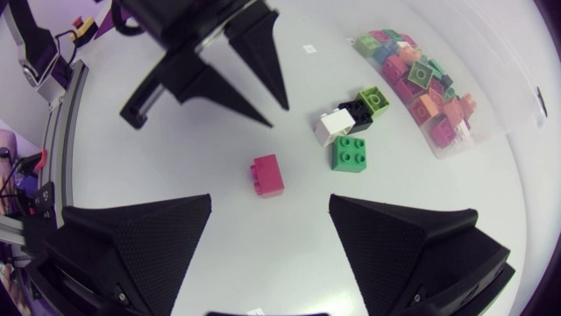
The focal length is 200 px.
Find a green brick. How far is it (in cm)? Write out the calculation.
Pixel: (352, 151)
Opposite edges: (347, 135), (347, 171)
Span in pixels = 171 - 135 = 36 px
Actual span ~ 3.6 cm
Distance = focal length * actual span / span in pixels = 200 * 3.6 / 36 = 20.0 cm
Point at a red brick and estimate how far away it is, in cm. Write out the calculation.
Pixel: (266, 175)
Opposite edges: (261, 156), (271, 196)
Span in pixels = sqrt((271 - 261)**2 + (196 - 156)**2) = 41 px
Actual span ~ 3.5 cm
Distance = focal length * actual span / span in pixels = 200 * 3.5 / 41 = 17.1 cm
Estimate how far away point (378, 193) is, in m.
0.19
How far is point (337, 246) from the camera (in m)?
0.17
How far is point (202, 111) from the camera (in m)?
0.23
